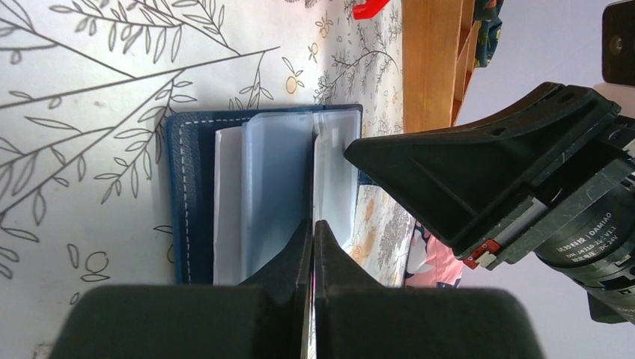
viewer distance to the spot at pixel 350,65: 0.204 metres.
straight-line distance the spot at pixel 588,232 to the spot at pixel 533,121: 0.065 metres.
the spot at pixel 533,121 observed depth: 0.153 metres.
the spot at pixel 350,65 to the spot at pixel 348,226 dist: 0.106 metres.
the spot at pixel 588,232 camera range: 0.161 metres.
